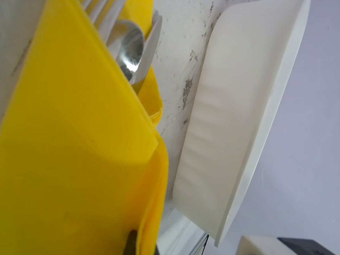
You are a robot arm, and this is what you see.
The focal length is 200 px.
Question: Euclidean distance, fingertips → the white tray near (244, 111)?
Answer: roughly 126 mm

